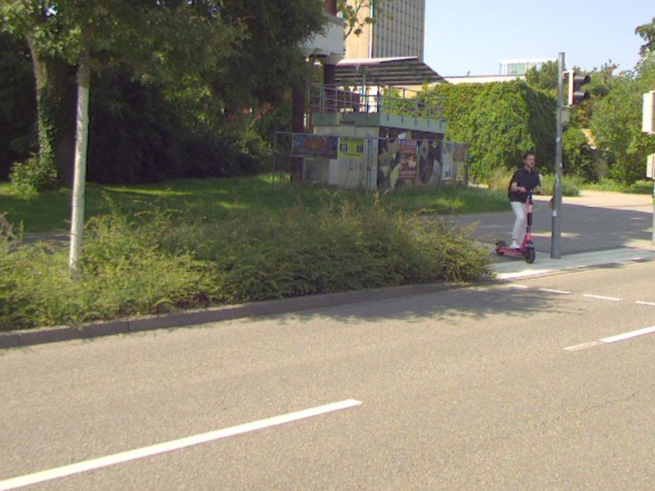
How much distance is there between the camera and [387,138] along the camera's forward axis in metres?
24.6

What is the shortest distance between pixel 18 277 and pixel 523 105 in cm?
4037

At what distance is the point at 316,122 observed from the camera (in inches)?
1002

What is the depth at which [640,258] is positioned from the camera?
45.6ft

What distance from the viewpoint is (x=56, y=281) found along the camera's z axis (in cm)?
781

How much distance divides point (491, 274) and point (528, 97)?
3603 cm

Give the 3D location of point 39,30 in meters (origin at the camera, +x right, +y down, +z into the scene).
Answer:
(-2.89, -2.07, 7.78)

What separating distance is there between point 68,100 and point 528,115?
28.7m

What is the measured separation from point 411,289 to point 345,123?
50.9 ft

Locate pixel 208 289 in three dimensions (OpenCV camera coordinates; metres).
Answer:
(-1.27, 0.45, 8.53)

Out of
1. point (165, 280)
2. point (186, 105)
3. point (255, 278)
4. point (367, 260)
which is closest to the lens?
point (165, 280)

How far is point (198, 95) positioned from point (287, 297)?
8297 mm

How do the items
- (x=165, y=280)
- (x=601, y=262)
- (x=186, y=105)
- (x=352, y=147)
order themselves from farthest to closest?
(x=352, y=147), (x=186, y=105), (x=601, y=262), (x=165, y=280)

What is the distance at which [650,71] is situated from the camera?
40739 mm

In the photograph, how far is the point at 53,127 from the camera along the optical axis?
1950cm

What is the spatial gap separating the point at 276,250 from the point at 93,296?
2166 millimetres

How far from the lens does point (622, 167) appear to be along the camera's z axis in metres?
49.2

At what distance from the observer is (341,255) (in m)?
9.45

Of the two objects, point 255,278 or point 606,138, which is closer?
point 255,278

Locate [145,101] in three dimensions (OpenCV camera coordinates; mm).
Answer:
(-5881, -4488, 25263)

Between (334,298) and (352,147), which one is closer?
(334,298)

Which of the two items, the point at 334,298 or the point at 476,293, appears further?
the point at 476,293

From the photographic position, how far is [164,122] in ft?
84.4
